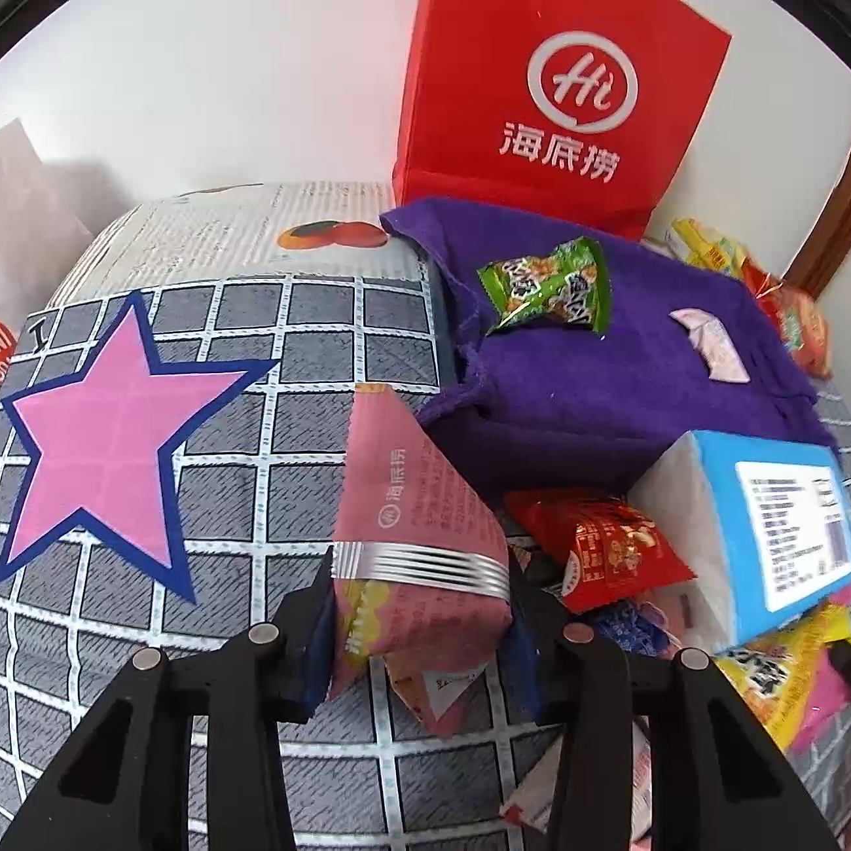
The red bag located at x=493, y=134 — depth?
21.5 cm.
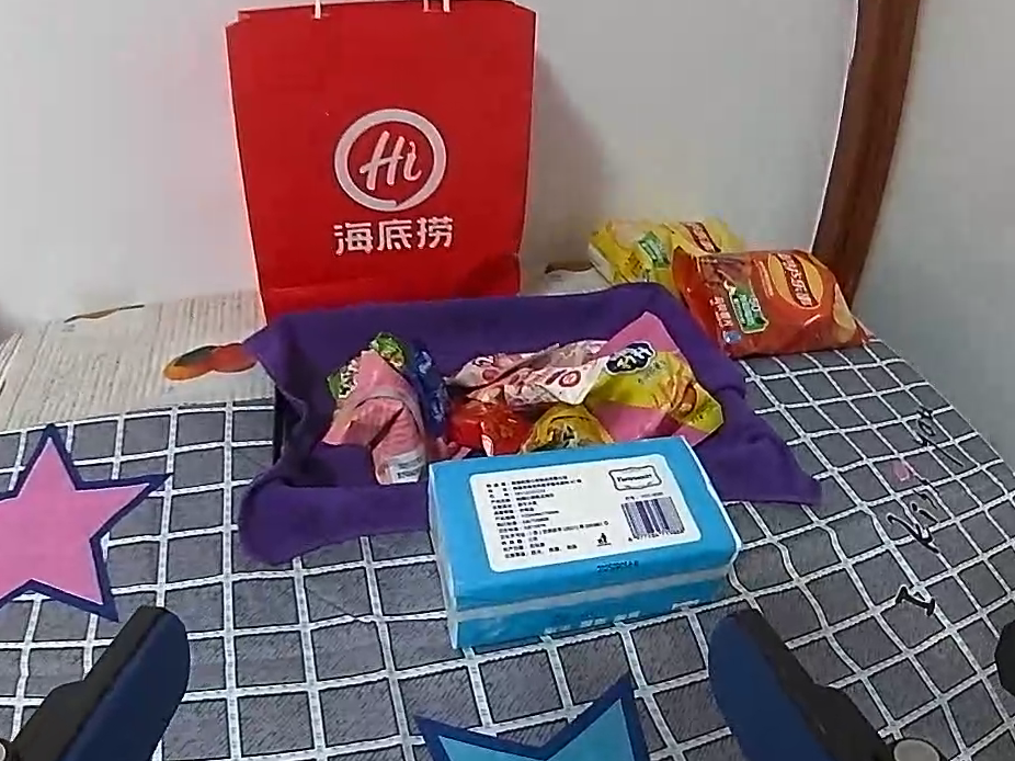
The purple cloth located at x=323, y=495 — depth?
38.1 cm.
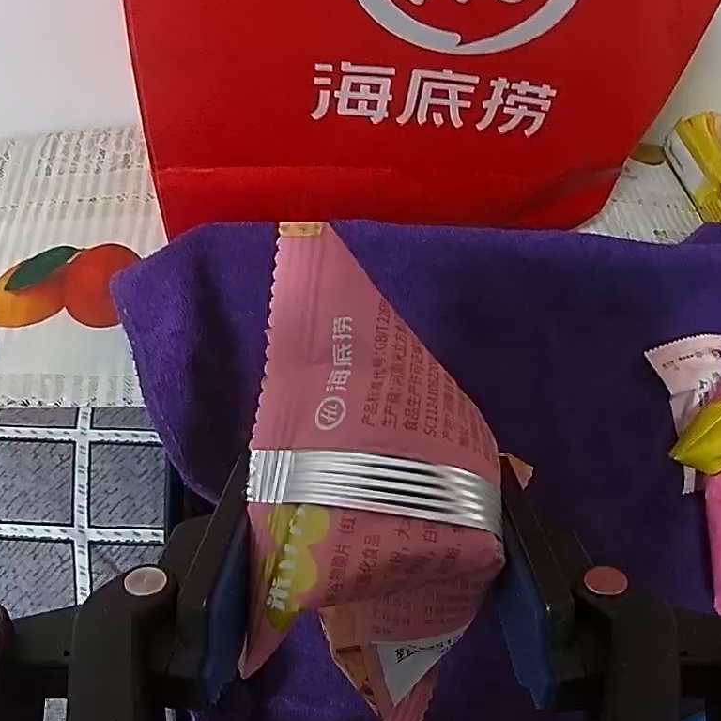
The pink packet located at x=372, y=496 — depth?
8.4 cm.
